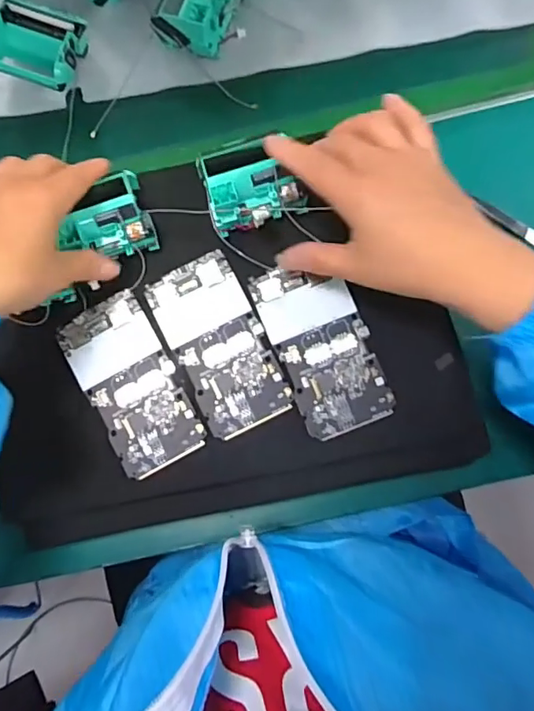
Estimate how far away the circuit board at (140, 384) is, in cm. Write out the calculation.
Edges: (92, 307), (175, 462)
Real span ≈ 13.0 cm
Span in pixels = √((175 - 92)² + (462 - 307)²) = 176 px
Focal length ≈ 520 px
Distance = focal length · real span / span in pixels = 520 · 13.0 / 176 = 38.4 cm
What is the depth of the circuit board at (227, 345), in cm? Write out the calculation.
Edges: (180, 266), (258, 425)
Real span ≈ 13.1 cm
Span in pixels = √((258 - 180)² + (425 - 266)²) = 177 px
Distance = focal length · real span / span in pixels = 520 · 13.1 / 177 = 38.5 cm
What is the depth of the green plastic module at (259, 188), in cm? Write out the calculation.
Edges: (211, 219), (304, 188)
Real span ≈ 7.1 cm
Span in pixels = √((304 - 211)² + (219 - 188)²) = 98 px
Distance = focal length · real span / span in pixels = 520 · 7.1 / 98 = 37.7 cm
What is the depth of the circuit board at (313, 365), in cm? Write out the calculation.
Edges: (275, 268), (346, 433)
Real span ≈ 13.1 cm
Span in pixels = √((346 - 275)² + (433 - 268)²) = 180 px
Distance = focal length · real span / span in pixels = 520 · 13.1 / 180 = 37.8 cm
